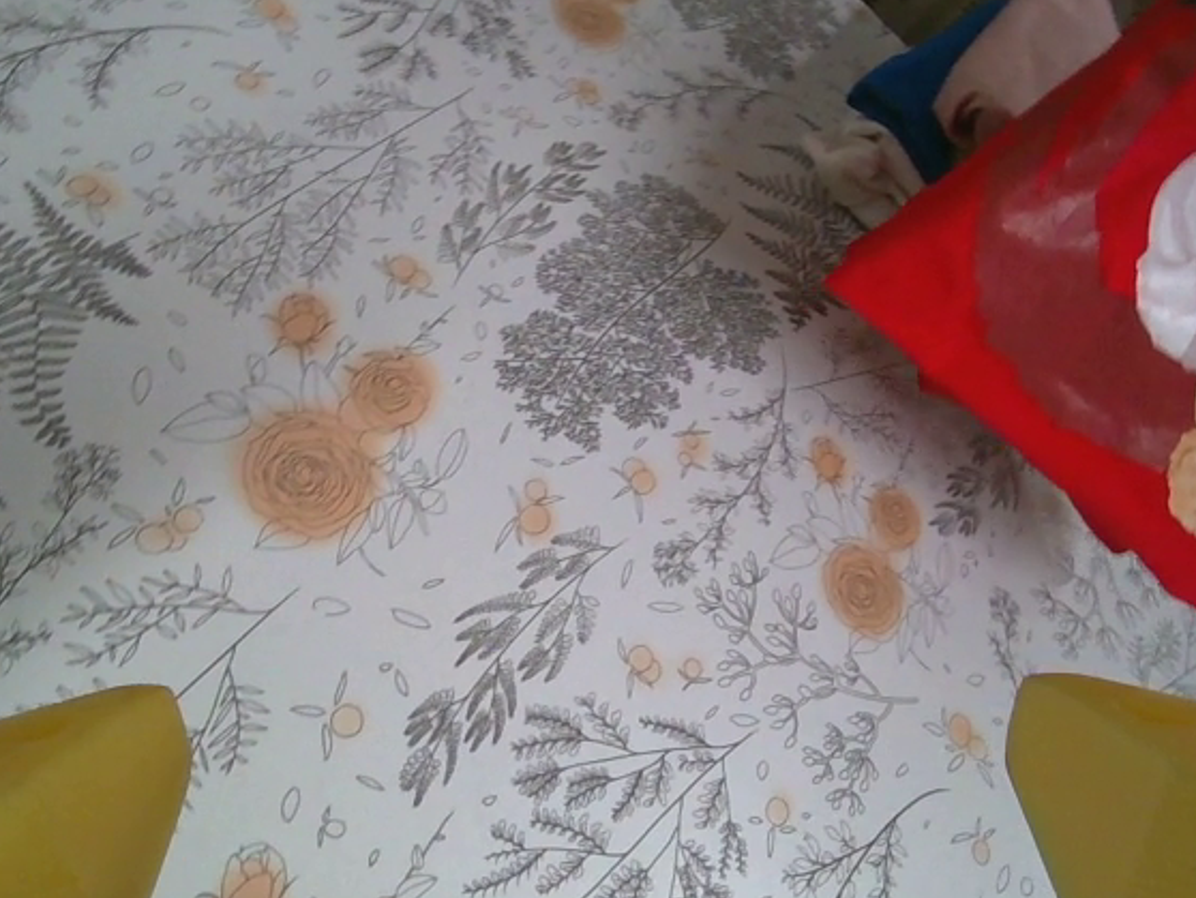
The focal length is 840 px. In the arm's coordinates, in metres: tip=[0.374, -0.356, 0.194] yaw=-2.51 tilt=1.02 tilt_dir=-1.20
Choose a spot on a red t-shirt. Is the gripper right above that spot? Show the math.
Red t-shirt: at (1027, 305)
Spot straight below the gripper: (359, 816)
Gap right in the image ≈ 0.185 m
Gap up in the image ≈ 0.151 m
Image right, in the arm's axes = (cos(yaw), sin(yaw)) = (cos(-2.51), sin(-2.51)) = (-0.807, -0.590)
Image up, in the arm's axes = (-sin(yaw), cos(yaw)) = (0.590, -0.807)
Move = gap right × image right + gap up × image up = 0.185 × (-0.807, -0.590) + 0.151 × (0.590, -0.807) = (-0.060, -0.231) m
Target = tip + move = (0.374, -0.356) + (-0.060, -0.231) = (0.314, -0.587) m
Length of the move = √((-0.060)² + (-0.231)²) = 0.239 m
Lined up (within 0.02 m)? 0.239 ≥ 0.02, so no
